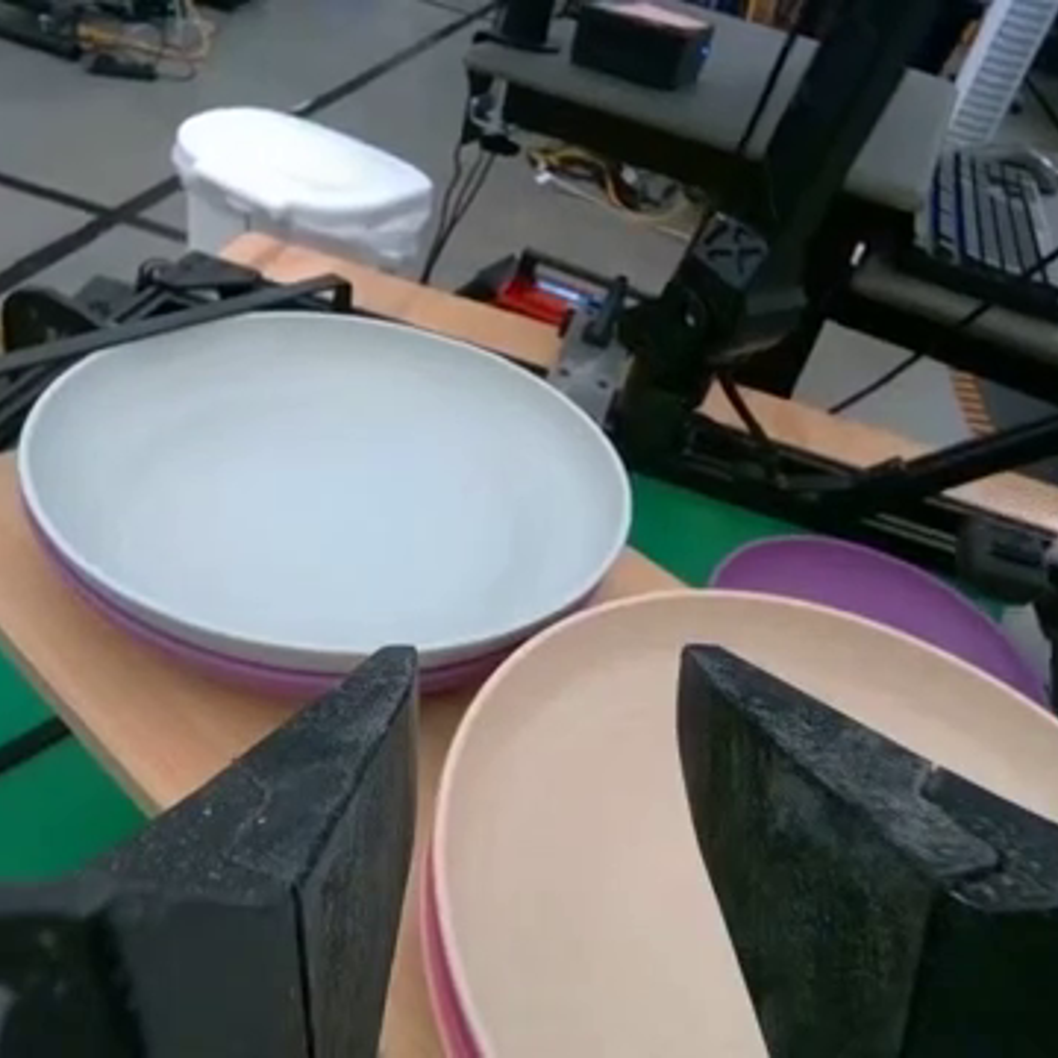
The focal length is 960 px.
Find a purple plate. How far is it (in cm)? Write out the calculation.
Position in the image: (824, 571)
Edges: (741, 549), (1017, 649)
Size in the image = √((1017 − 741)² + (649 − 549)²) = 294 px
Real size ≈ 17.4 cm
Depth = focal length × real size ÷ size in the image = 960 × 17.4 ÷ 294 = 56.8 cm
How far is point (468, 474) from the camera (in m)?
0.370
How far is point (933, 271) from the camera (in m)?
0.888
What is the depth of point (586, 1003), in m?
0.220
